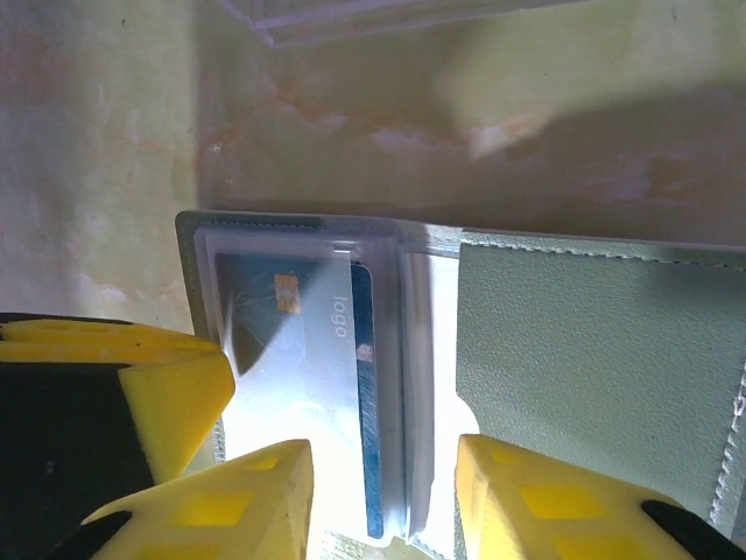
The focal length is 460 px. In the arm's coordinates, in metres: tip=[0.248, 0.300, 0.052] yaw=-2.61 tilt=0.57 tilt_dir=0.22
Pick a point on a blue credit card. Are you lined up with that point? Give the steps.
Blue credit card: pixel (371, 398)
Going straight down, the gripper lands at: (445, 392)
Offset right in the picture ≈ -0.018 m
Offset up in the picture ≈ -0.003 m
Picture right, in the arm's axes = (cos(yaw), sin(yaw)) = (cos(-2.61), sin(-2.61)) = (-0.862, -0.507)
Picture up, in the arm's axes = (-sin(yaw), cos(yaw)) = (0.507, -0.862)
Move = offset right · picture right + offset up · picture up = -0.018 · (-0.862, -0.507) + (-0.003) · (0.507, -0.862) = (0.014, 0.012) m
New position = tip + move = (0.248, 0.300) + (0.014, 0.012) = (0.262, 0.312) m
Distance to move = √(0.014² + 0.012²) = 0.018 m
Lined up (within 0.02 m)? 0.018 < 0.02, so yes
